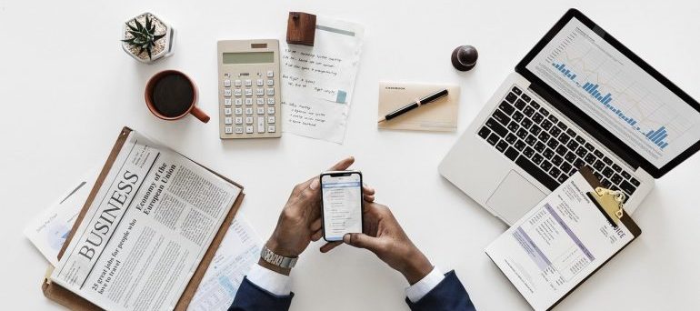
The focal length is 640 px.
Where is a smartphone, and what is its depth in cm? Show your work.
Pixel: (341, 204)
Edge pixels: (339, 240), (343, 171)
Size in pixels = sqrt((343 - 339)^2 + (240 - 171)^2) = 69 px
Real size ≈ 12.1 cm
Depth = focal length * real size / size in pixels = 640 * 12.1 / 69 = 112.2 cm
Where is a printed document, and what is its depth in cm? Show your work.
Pixel: (321, 81)
Edge pixels: (305, 135), (337, 20)
Size in pixels = sqrt((337 - 305)^2 + (135 - 20)^2) = 119 px
Real size ≈ 22.2 cm
Depth = focal length * real size / size in pixels = 640 * 22.2 / 119 = 119.4 cm
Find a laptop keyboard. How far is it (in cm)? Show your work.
Pixel: (547, 145)
Edge pixels: (491, 114), (635, 190)
Size in pixels = sqrt((635 - 491)^2 + (190 - 114)^2) = 163 px
Real size ≈ 29.3 cm
Depth = focal length * real size / size in pixels = 640 * 29.3 / 163 = 115.0 cm
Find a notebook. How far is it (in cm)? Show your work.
Pixel: (422, 114)
Edge pixels: (379, 102), (456, 112)
Size in pixels = sqrt((456 - 379)^2 + (112 - 102)^2) = 78 px
Real size ≈ 14.4 cm
Depth = focal length * real size / size in pixels = 640 * 14.4 / 78 = 118.2 cm
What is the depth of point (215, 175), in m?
1.182
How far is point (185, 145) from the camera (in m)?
1.189
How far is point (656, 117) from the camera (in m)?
1.078
